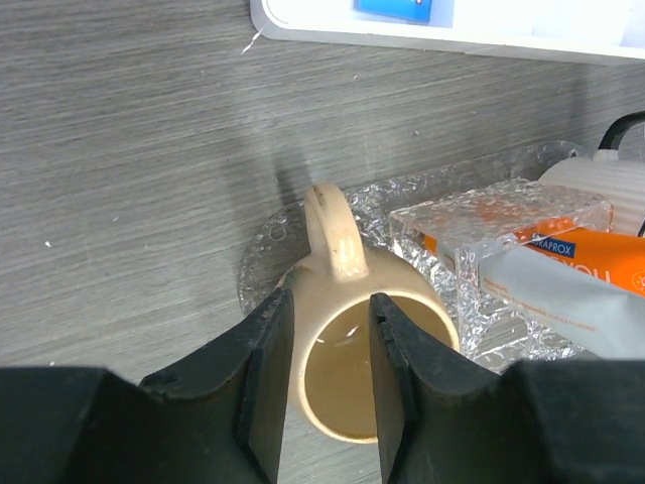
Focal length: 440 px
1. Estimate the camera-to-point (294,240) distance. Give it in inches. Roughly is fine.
~11 inches
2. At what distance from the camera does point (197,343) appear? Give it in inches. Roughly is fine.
~11 inches
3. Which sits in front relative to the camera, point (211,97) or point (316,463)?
Point (211,97)
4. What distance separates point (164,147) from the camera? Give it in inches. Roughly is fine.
~10 inches
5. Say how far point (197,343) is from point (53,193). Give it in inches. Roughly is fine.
~5 inches
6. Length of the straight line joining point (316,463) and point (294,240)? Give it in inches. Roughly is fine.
~7 inches
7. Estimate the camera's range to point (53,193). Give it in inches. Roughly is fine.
~9 inches
